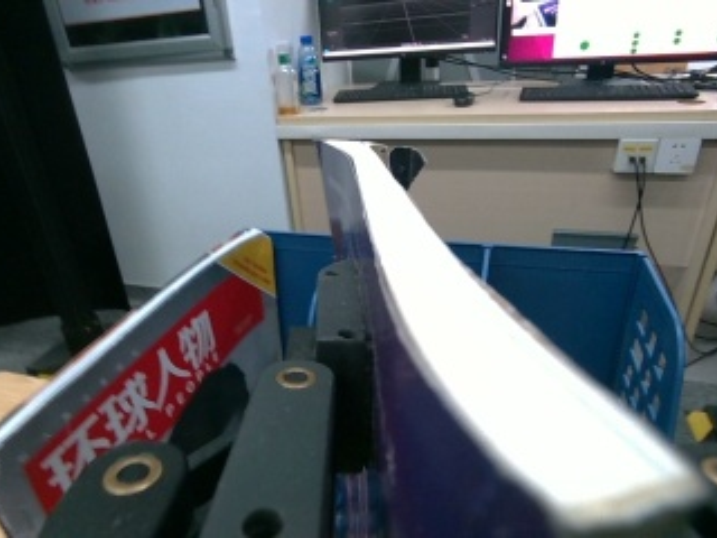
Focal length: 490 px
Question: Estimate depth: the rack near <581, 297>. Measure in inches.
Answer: Looks like 11.5 inches.

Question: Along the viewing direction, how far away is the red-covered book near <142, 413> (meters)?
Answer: 0.235 meters, roughly.

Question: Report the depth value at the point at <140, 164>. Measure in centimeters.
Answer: Its depth is about 165.0 centimeters.

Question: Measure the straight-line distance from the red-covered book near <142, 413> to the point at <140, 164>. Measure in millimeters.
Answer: I'd say 1616 millimeters.

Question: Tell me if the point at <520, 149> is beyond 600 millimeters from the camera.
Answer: Yes.

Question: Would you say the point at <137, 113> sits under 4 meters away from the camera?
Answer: Yes.

